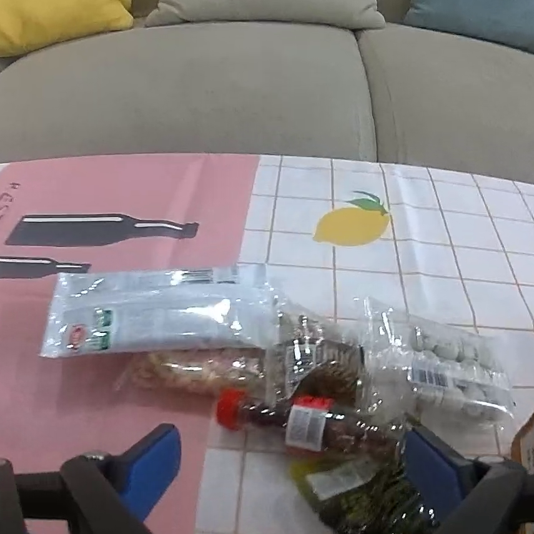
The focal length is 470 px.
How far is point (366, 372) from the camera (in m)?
0.233
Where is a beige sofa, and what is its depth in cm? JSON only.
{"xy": [301, 75], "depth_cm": 56.9}
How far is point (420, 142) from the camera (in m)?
0.487
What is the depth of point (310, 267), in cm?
33.5
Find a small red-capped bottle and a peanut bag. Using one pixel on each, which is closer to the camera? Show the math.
Small red-capped bottle: pixel (301, 419), depth ≈ 22.3 cm
Peanut bag: pixel (196, 370), depth ≈ 25.4 cm
Depths: 22.3 < 25.4
Closer: small red-capped bottle
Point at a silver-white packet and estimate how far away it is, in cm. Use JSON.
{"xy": [157, 313], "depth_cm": 25.7}
